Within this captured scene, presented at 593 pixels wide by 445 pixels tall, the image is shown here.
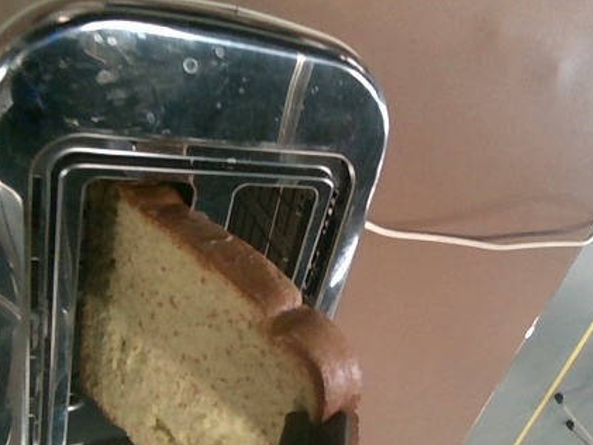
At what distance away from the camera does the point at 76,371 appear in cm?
23.2

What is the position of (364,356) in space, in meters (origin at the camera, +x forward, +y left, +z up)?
(0.612, -0.078, -0.154)

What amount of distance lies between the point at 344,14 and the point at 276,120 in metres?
0.224

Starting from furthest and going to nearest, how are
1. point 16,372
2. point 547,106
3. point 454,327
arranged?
point 454,327, point 547,106, point 16,372

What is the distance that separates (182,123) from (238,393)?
0.089 meters

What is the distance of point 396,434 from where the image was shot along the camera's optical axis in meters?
0.739

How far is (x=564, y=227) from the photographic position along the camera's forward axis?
25.71 inches

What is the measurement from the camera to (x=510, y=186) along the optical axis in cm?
56.8

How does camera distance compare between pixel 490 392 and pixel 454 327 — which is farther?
pixel 490 392

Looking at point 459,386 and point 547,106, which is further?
point 459,386

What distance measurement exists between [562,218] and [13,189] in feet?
2.044

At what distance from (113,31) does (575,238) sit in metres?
0.664

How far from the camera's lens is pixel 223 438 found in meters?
0.175

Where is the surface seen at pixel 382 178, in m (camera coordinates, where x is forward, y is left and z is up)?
(0.486, -0.077, 0.040)

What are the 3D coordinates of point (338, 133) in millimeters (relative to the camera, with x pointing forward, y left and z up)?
(215, -17, 35)

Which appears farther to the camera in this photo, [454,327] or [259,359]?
[454,327]

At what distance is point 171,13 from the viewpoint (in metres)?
0.175

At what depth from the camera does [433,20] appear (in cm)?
42.4

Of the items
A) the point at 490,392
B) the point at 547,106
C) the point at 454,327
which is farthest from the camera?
the point at 490,392

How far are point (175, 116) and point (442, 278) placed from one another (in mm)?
474

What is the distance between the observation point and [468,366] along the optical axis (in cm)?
73.1

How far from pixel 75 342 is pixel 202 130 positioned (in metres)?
0.101

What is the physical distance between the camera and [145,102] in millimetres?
178
